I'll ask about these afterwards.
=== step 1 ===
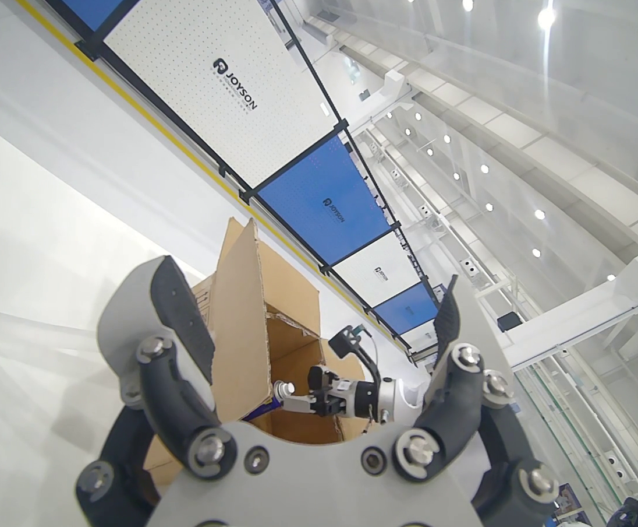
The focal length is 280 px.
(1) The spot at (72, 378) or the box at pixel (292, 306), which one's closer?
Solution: the spot at (72, 378)
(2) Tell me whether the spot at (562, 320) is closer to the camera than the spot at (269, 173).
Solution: no
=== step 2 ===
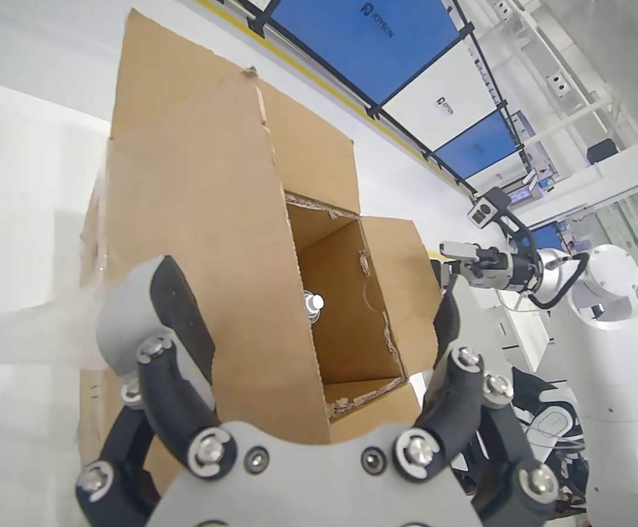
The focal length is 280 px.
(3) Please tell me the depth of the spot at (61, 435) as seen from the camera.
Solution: 0.23 m
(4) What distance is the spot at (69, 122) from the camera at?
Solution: 0.33 m
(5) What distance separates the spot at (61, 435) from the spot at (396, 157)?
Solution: 3.30 m
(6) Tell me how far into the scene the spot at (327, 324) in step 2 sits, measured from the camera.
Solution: 0.44 m
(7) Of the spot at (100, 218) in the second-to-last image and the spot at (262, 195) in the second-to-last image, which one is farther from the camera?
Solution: the spot at (262, 195) in the second-to-last image
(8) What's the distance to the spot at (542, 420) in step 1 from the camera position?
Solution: 6.38 m
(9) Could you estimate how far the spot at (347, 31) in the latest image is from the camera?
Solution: 2.24 m
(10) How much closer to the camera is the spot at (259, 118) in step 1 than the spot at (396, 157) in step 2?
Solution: 0.72 m
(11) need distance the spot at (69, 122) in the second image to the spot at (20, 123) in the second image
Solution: 0.05 m
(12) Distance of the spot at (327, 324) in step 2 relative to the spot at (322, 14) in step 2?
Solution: 2.61 m
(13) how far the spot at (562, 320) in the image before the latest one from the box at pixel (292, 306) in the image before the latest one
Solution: 6.79 m
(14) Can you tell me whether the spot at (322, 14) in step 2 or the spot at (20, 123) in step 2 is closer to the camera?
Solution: the spot at (20, 123) in step 2
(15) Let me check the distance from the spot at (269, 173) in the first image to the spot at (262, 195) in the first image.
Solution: 0.24 m
